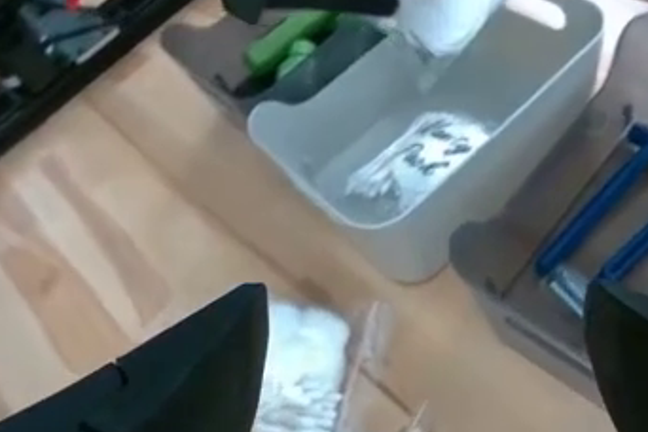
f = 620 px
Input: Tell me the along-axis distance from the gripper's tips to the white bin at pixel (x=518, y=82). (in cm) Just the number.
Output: 35.1
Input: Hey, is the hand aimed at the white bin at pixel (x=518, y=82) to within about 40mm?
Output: nope
